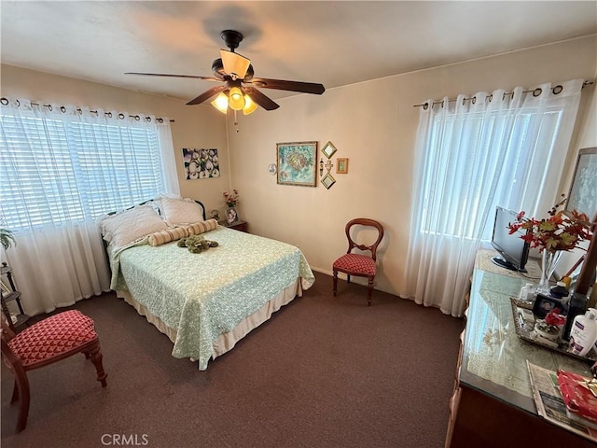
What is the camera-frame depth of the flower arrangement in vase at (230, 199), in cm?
424.0
